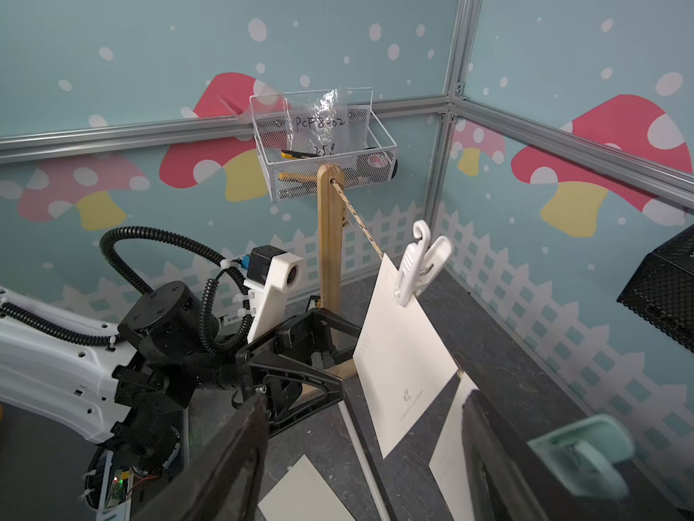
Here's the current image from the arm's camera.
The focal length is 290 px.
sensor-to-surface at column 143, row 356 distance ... 33.8 cm
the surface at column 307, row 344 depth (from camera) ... 33.7 cm
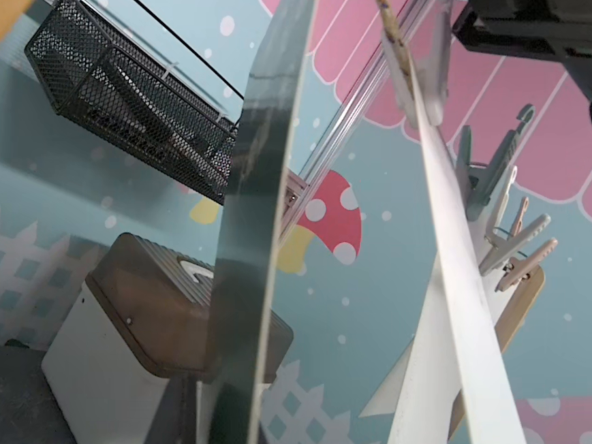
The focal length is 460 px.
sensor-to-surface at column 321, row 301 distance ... 97.3 cm
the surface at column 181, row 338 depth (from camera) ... 55.8 cm
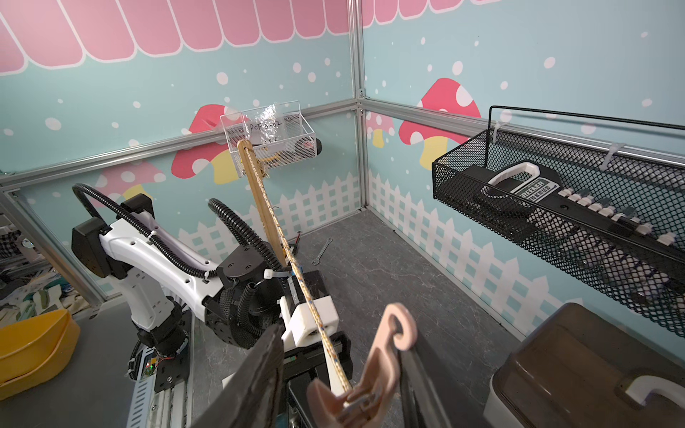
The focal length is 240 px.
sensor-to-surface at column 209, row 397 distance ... 53.5 cm
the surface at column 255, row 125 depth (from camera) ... 72.6 cm
